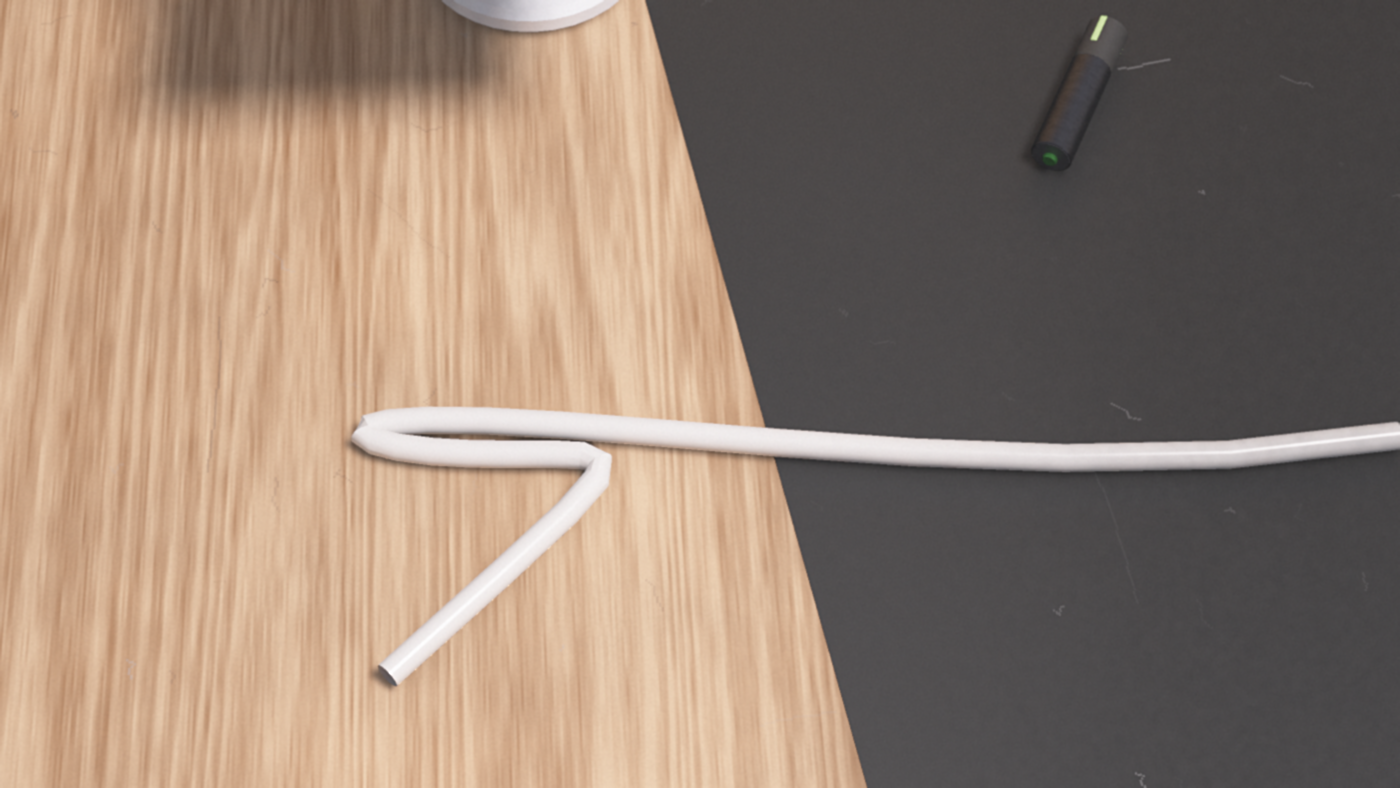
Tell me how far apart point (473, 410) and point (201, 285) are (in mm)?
79

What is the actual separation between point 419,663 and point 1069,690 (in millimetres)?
141

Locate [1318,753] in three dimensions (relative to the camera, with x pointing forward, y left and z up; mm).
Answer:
(569, -132, -77)

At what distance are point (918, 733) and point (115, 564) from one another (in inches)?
7.21

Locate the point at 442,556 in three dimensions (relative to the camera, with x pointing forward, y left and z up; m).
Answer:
(0.599, 0.058, -0.036)

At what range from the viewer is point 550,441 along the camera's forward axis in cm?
60.8

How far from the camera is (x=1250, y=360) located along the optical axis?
24.57 inches

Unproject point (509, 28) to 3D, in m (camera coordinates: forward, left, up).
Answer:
(0.679, 0.048, 0.093)

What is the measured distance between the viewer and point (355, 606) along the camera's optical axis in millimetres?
592

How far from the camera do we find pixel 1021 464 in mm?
604

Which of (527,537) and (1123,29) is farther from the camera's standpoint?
(1123,29)

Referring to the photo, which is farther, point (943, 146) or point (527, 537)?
point (943, 146)

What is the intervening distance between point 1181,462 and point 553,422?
143mm

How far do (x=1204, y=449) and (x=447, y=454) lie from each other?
17.1 centimetres

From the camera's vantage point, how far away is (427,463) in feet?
1.996

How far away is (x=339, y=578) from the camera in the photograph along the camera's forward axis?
0.596 m

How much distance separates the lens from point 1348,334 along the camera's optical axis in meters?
0.628

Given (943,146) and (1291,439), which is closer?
(1291,439)

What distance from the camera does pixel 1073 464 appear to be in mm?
604

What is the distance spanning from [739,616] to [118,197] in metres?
0.192

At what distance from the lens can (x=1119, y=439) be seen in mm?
613
